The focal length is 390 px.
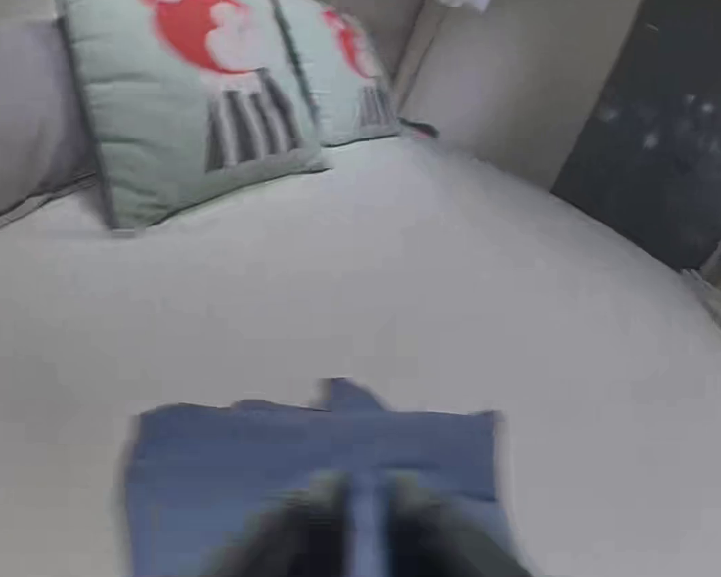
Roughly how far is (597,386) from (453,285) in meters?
0.223

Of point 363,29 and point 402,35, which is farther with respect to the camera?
point 402,35

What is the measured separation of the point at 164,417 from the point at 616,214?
3077mm

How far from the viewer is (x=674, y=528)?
24.9cm

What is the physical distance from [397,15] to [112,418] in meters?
2.511

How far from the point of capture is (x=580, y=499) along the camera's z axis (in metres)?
0.265

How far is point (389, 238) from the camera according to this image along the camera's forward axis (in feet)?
1.756

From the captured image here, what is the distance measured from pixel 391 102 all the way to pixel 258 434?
1.001m

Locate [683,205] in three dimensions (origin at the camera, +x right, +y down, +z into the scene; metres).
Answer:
(2.387, -0.666, 2.190)

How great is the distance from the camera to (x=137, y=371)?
0.830ft

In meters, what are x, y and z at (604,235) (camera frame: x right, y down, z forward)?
(0.746, -0.174, 1.036)

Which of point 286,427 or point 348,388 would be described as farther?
point 348,388

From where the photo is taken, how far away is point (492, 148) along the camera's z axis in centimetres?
258.9

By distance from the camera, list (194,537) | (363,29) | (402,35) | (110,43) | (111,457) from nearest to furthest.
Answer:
(194,537) → (111,457) → (110,43) → (363,29) → (402,35)

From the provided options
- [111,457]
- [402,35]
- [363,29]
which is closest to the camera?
[111,457]

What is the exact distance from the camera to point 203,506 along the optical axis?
18.1 centimetres

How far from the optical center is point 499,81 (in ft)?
7.719

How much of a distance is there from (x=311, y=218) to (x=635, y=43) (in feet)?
9.320

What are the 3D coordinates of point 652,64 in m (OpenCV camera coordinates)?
(1.972, -1.587, 1.875)

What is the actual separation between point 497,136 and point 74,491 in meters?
2.897

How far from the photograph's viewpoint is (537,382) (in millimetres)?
375

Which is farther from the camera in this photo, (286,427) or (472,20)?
(472,20)

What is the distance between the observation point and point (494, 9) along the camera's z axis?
212.2 centimetres
